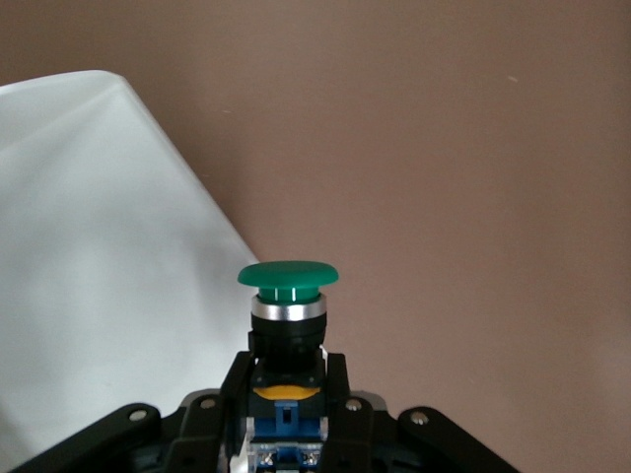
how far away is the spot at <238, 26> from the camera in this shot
~35.2 centimeters

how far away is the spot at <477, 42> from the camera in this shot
~39.3 centimeters

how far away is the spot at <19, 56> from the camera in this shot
~31.9 centimeters

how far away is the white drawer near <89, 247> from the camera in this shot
~25.7 centimeters

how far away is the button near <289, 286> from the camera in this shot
~13.7 centimeters

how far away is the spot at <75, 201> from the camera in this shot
~25.6 centimeters

